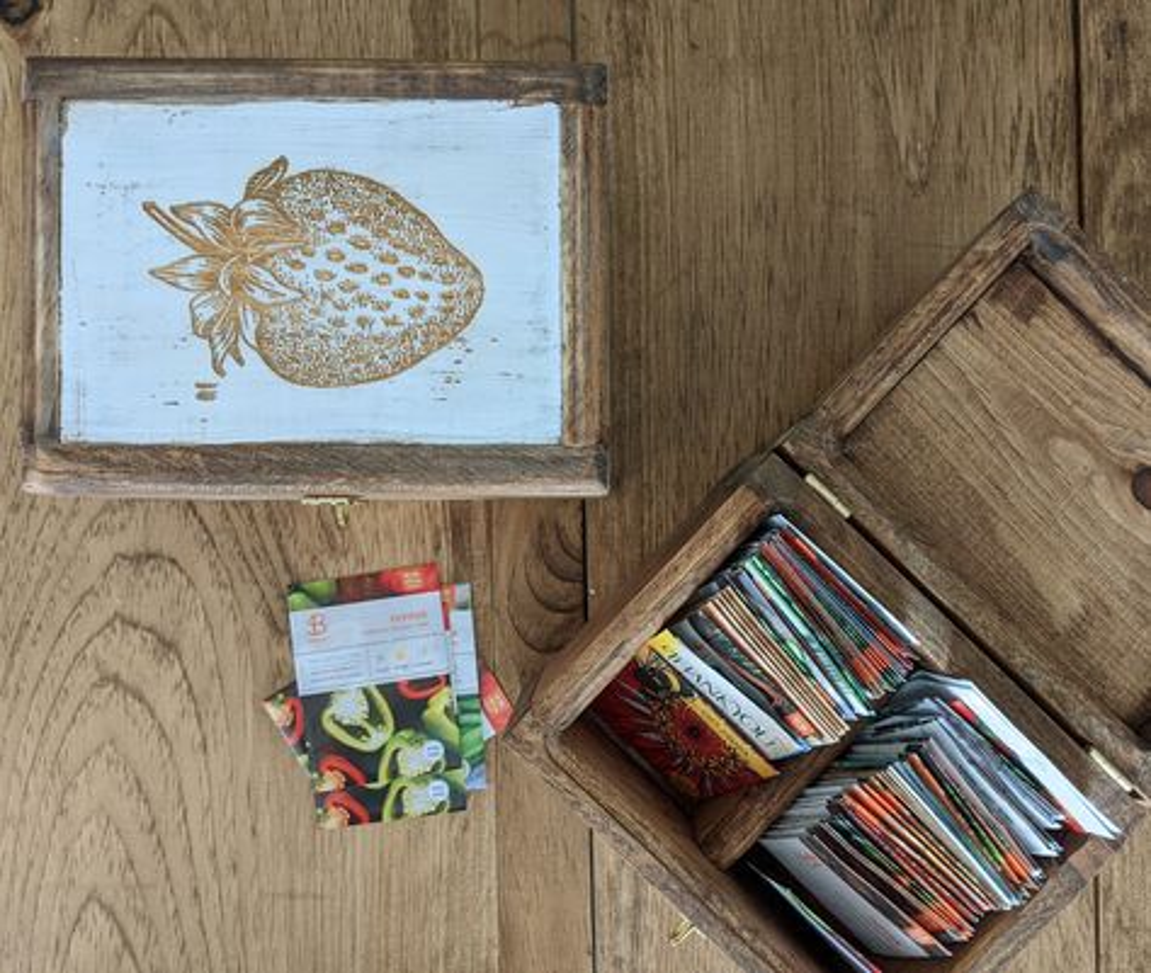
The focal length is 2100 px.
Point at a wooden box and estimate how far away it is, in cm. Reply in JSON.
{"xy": [316, 282], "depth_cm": 92.3}
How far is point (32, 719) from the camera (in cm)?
108.4
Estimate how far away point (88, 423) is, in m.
0.92
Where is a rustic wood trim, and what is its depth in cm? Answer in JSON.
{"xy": [307, 78], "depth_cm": 92.7}
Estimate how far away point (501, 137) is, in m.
0.93
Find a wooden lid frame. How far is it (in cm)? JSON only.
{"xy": [329, 457], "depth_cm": 91.5}
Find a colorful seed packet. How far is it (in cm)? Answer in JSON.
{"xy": [392, 717], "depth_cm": 108.9}
